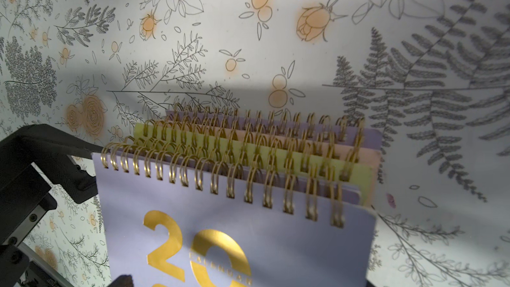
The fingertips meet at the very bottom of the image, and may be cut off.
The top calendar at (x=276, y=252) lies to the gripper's right.
